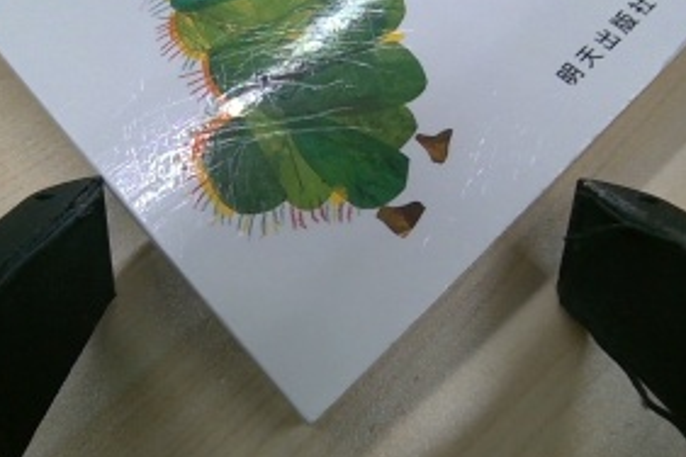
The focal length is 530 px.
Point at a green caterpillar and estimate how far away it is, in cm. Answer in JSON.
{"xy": [283, 10], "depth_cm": 9.7}
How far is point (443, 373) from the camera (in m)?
0.09
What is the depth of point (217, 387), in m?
0.09
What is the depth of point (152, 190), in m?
0.09
